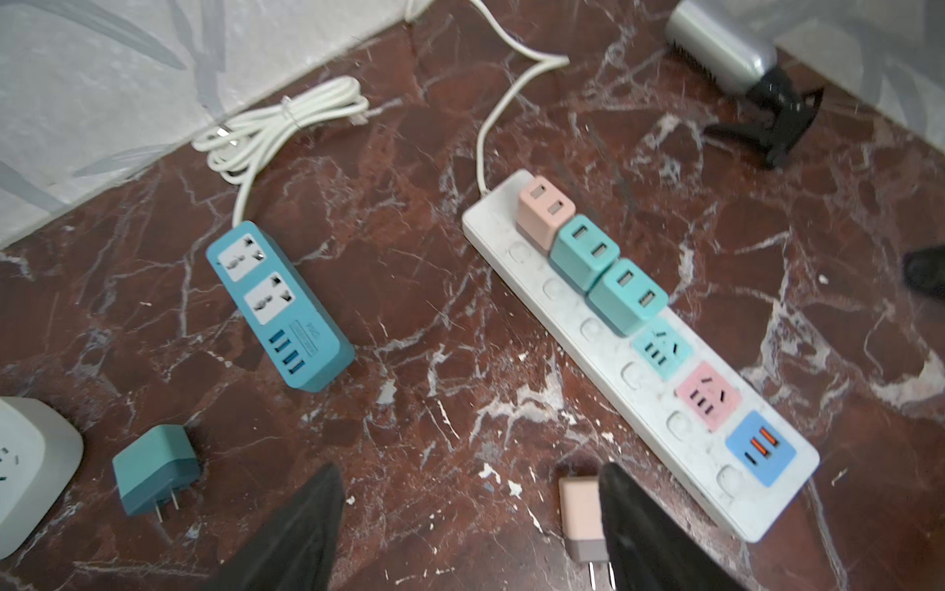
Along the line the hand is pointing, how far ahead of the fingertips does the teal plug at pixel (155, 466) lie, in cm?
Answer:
approx. 10.9 centimetres
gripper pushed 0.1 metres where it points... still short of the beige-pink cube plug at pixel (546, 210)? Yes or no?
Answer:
yes
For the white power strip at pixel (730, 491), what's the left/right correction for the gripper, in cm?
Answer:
right: 17.3 centimetres
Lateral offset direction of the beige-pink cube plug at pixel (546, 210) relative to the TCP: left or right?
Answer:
right
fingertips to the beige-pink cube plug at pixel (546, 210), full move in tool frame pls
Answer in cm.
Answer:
right: 5.8 centimetres, up: 3.0 centimetres, forward: 18.1 centimetres
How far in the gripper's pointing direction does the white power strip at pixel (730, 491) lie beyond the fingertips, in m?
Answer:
approx. 0.077 metres
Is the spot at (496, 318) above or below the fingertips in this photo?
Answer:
above
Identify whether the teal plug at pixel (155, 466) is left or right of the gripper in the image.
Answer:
left
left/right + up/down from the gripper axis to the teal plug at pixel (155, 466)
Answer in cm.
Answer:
left: 23.5 centimetres, down: 13.2 centimetres
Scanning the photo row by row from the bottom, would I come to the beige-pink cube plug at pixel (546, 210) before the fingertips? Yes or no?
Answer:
no
